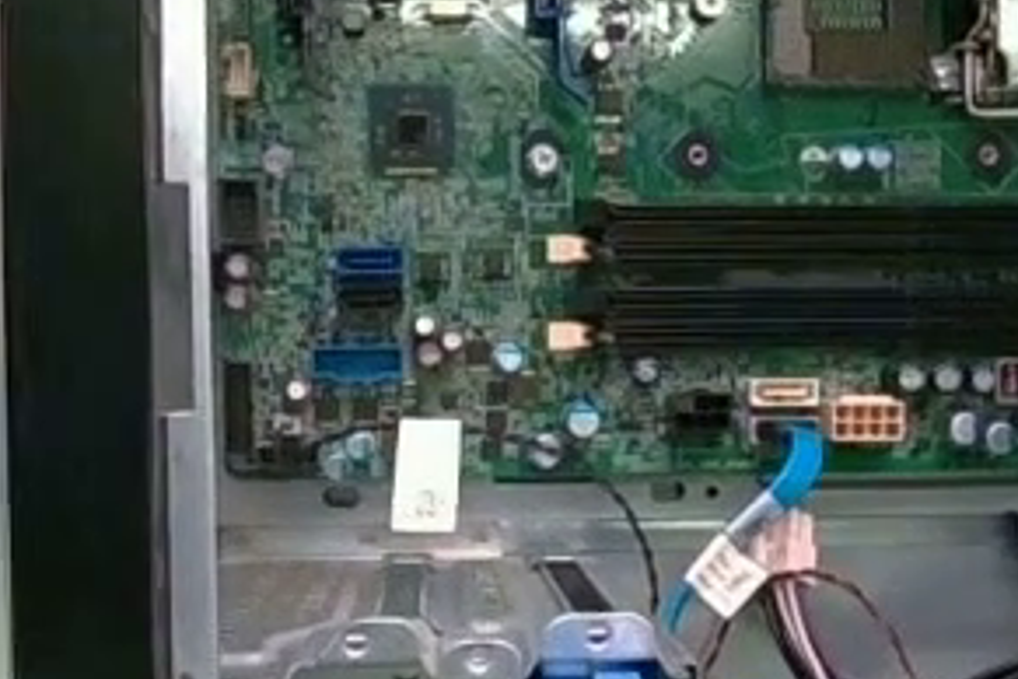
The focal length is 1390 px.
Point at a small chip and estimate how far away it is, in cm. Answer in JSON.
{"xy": [411, 113], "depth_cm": 34.4}
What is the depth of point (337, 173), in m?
0.343
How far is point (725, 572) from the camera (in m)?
0.301
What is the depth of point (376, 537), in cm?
35.1
